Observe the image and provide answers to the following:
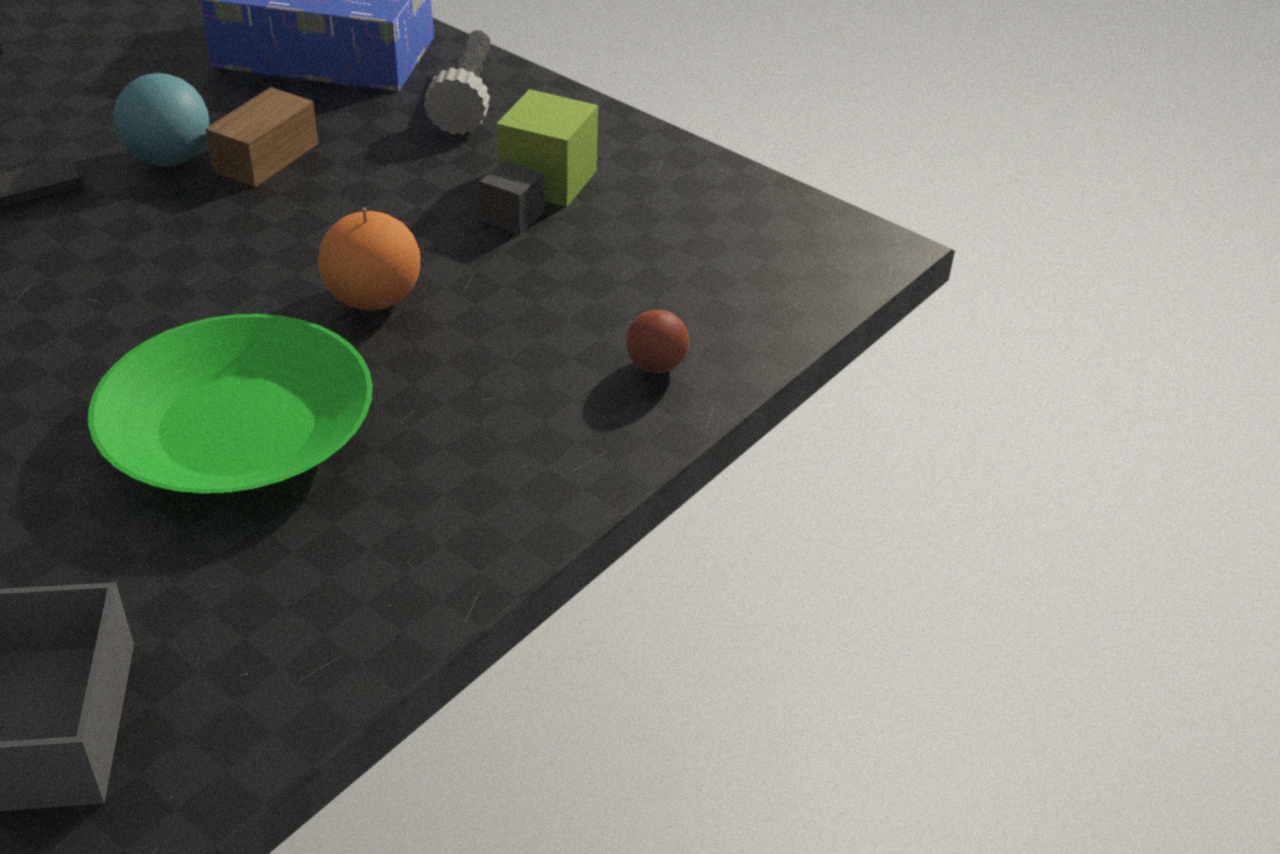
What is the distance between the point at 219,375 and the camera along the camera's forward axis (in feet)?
2.954

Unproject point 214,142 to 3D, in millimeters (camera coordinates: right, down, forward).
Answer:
(-311, -208, 1064)

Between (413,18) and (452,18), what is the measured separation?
5.871ft

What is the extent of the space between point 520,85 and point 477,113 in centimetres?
9.0

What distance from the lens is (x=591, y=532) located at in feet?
2.683

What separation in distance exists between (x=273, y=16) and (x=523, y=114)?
254 millimetres

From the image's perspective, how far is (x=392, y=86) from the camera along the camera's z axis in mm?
1183

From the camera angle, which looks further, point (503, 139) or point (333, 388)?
point (503, 139)

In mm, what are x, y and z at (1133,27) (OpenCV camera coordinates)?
(1012, -820, 2991)

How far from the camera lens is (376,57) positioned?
1.168 meters

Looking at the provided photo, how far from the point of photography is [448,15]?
2.916m

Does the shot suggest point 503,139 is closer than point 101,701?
No

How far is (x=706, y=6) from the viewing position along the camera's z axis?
2990 millimetres

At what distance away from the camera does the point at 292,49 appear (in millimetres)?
1178

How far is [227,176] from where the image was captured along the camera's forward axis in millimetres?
1079

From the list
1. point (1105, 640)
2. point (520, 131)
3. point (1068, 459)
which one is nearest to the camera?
point (520, 131)

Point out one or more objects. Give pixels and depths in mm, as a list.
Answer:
- cube (551,142): 1037 mm
- ball (161,120): 1041 mm

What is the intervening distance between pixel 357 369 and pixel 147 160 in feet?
1.004
